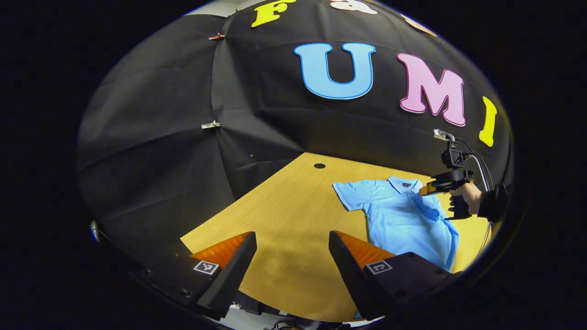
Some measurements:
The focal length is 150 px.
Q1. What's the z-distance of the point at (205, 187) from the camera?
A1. 672 millimetres.

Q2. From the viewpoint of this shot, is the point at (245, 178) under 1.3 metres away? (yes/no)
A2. Yes.

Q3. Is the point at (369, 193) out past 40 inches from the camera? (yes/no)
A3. No.

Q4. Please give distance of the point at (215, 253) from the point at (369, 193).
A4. 475 millimetres.

